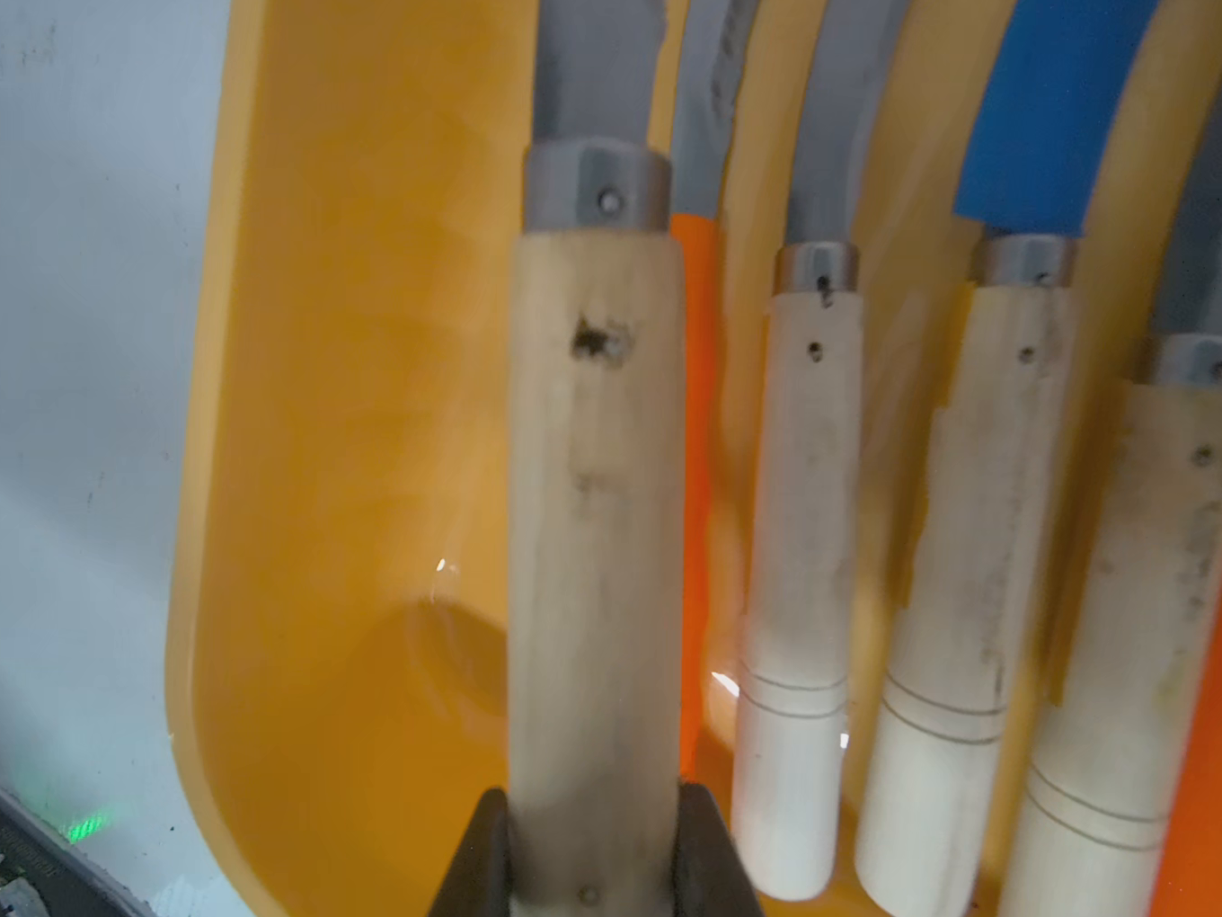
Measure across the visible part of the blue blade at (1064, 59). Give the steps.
Actual size ≈ 2.2 cm
Opposite edges: (1004, 37), (1125, 82)
Apparent size = √((1125 - 1004)² + (82 - 37)²) = 129 px
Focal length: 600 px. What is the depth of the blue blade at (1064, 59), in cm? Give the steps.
Depth = focal length · actual size / apparent size = 600 · 2.2 / 129 = 10.2 cm
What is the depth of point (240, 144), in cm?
10.4
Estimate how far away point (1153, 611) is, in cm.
11.2
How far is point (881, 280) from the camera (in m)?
0.12
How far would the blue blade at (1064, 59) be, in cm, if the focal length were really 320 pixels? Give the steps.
Depth = focal length · actual size / apparent size = 320 · 2.2 / 129 = 5.5 cm
